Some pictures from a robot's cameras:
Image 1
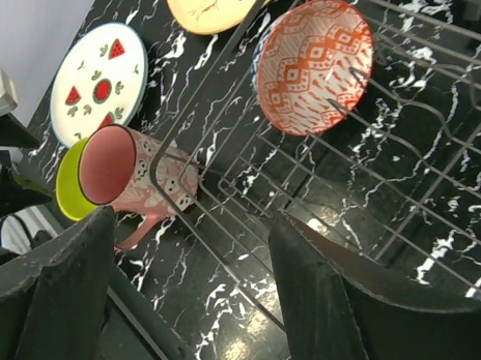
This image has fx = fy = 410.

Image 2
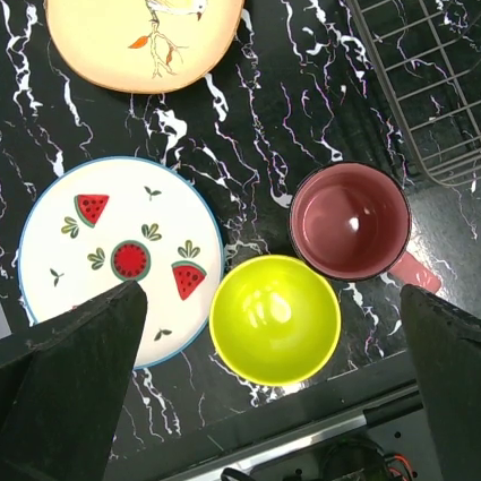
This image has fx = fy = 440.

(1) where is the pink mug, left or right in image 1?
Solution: left
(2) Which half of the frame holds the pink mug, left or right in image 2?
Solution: right
